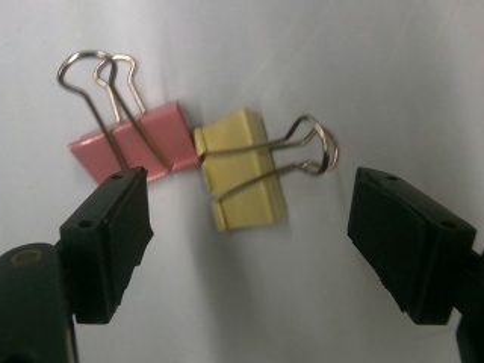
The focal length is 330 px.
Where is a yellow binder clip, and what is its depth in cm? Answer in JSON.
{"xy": [233, 147], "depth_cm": 11.6}
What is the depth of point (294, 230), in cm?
13.5
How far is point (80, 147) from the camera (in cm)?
11.6
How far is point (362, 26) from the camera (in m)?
0.13
